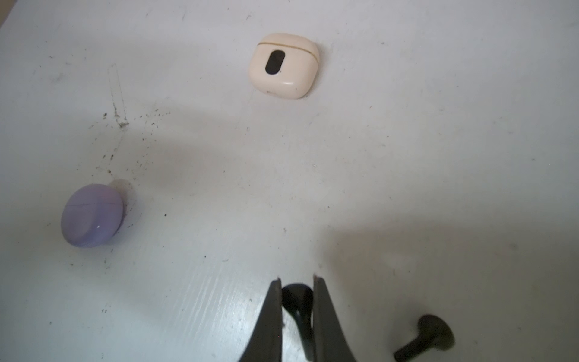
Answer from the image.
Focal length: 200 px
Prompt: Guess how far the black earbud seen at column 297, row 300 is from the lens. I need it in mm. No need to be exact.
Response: It's about 93 millimeters away.

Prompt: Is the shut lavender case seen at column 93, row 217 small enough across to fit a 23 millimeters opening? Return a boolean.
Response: false

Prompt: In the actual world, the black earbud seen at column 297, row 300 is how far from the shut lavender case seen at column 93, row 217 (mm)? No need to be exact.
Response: I'd say 176 millimeters.

